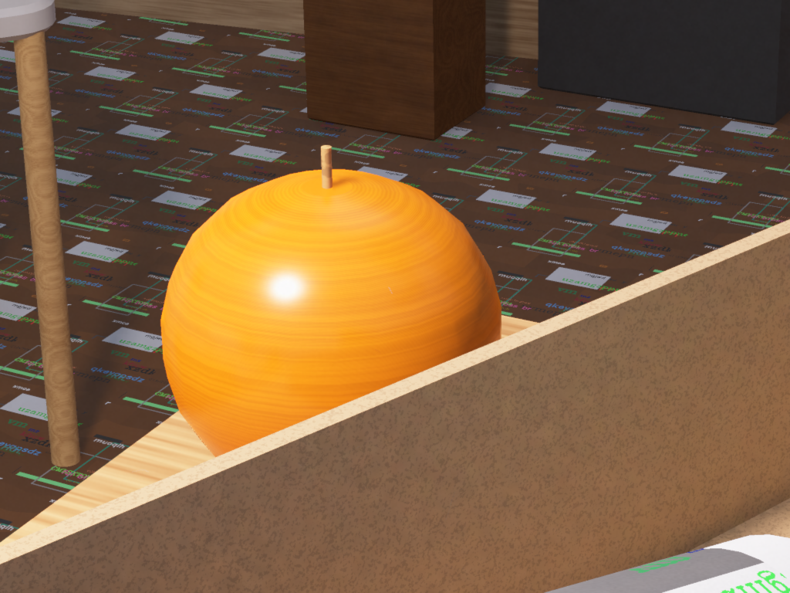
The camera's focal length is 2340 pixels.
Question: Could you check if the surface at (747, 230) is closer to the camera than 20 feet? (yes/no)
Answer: Yes.

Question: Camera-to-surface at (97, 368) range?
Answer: 8.0 feet.

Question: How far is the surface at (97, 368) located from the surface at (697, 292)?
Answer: 6.4 feet.

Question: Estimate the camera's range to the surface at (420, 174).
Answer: 9.6 feet.

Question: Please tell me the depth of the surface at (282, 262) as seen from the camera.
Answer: 1.8 feet.

